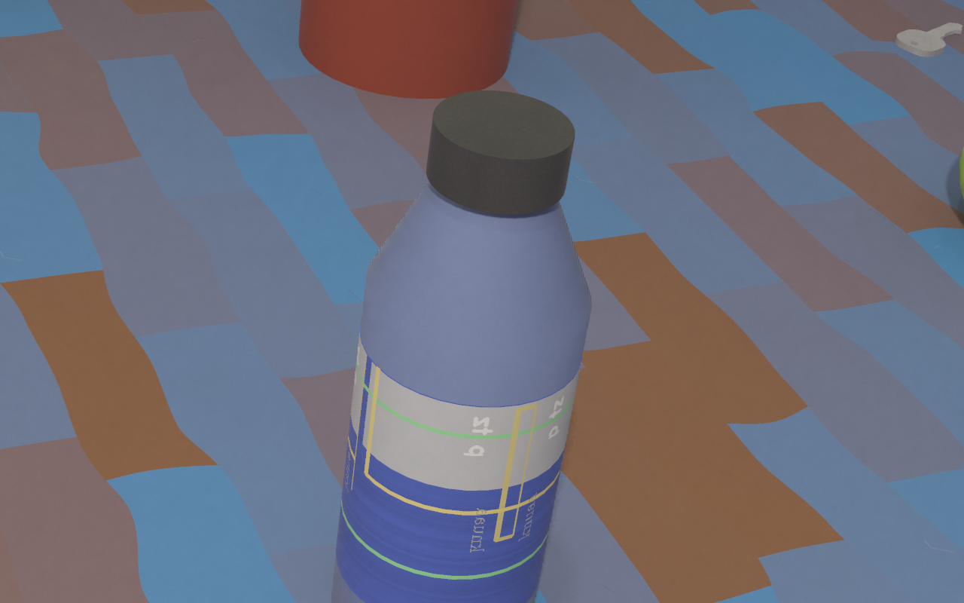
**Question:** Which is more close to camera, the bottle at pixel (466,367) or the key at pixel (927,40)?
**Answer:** The bottle

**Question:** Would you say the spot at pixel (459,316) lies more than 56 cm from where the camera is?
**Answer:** No

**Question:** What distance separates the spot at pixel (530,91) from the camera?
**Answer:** Around 69.1 cm

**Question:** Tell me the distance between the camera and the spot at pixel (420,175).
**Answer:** Around 62.6 cm

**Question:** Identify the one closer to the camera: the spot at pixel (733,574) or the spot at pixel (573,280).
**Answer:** The spot at pixel (573,280)

